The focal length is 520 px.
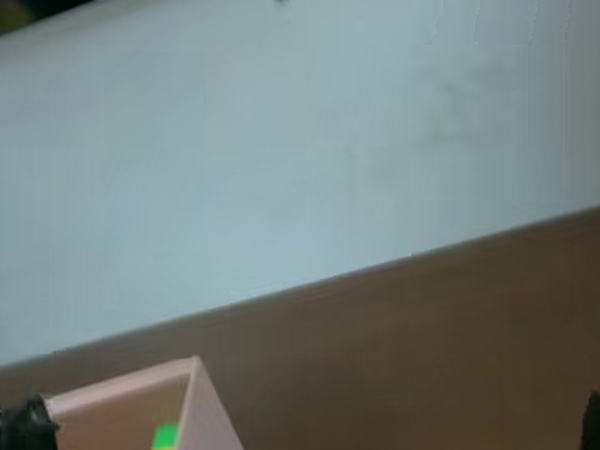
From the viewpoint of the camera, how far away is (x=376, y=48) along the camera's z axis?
22.05 inches

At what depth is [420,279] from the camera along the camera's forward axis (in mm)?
585

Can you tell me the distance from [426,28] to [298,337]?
1.164 ft

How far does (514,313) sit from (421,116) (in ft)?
0.781

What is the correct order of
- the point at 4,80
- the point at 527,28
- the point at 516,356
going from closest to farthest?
the point at 516,356, the point at 527,28, the point at 4,80

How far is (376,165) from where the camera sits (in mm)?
605

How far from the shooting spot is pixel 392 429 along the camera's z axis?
0.389 metres

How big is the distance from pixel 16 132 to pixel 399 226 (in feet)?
1.527

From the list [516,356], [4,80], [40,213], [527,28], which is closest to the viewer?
[516,356]

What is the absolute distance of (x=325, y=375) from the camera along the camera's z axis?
477mm

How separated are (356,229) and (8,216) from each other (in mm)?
430

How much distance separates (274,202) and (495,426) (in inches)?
14.00

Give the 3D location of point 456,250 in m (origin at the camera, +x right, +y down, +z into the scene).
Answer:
(0.188, 0.031, 0.619)

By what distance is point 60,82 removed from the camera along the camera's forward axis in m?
0.588

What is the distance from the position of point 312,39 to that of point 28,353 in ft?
1.836

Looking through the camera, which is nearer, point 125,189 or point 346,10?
point 346,10

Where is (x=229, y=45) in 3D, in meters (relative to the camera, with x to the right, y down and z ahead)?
(-0.076, -0.194, 0.566)

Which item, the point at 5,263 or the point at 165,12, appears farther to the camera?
the point at 5,263

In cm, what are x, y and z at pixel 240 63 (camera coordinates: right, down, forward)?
(-6.4, -17.7, 57.2)

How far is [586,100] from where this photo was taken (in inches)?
22.36

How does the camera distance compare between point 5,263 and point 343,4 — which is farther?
point 5,263

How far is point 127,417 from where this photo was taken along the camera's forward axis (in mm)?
390

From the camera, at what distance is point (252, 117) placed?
23.28 inches
